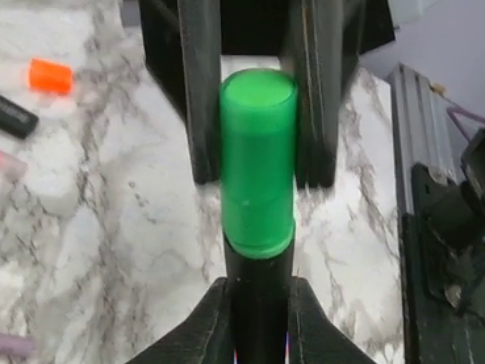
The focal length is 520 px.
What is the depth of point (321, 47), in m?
0.103
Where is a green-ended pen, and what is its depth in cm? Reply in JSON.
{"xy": [258, 96], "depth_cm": 9.6}
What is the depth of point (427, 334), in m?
0.491
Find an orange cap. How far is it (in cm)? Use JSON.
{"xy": [50, 76], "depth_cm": 41.9}
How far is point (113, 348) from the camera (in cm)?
33.6
